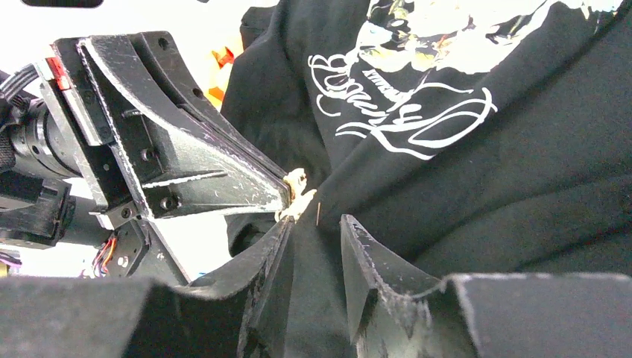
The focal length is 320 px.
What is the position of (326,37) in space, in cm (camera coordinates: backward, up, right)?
(-33.7, 15.2, 0.7)

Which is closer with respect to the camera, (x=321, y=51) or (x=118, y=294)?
(x=118, y=294)

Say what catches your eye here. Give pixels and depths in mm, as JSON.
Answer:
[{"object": "brooch", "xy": [296, 195], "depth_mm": 169}]

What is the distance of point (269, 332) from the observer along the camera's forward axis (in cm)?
7.8

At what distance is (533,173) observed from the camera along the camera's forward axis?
19.7cm

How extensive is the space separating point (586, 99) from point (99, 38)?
0.894 feet

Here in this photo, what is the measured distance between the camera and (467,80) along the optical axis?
0.740ft

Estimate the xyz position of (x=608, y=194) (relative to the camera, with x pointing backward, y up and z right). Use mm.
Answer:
(-175, -6, 159)

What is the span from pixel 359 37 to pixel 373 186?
0.160 meters

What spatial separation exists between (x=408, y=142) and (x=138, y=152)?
0.552 feet

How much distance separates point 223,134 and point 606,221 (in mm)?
212

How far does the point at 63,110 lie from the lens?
15.8 cm

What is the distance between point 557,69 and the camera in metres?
0.206

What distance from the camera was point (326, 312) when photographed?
236mm

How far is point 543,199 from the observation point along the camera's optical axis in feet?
0.623

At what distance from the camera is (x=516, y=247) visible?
0.190 m

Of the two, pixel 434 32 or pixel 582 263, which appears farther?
pixel 434 32

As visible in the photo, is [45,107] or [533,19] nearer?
[45,107]
